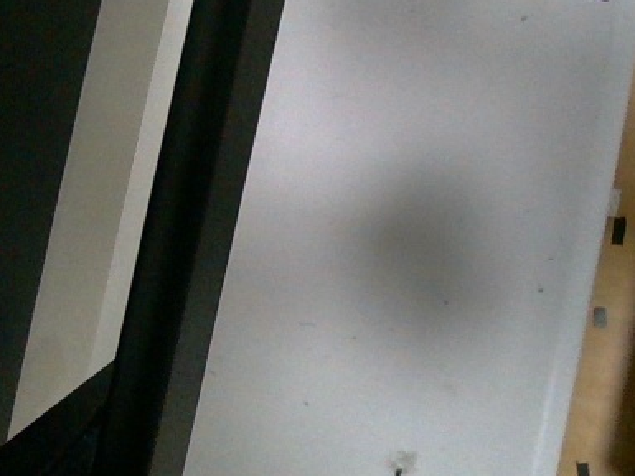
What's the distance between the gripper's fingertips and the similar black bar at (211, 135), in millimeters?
49 mm, roughly.
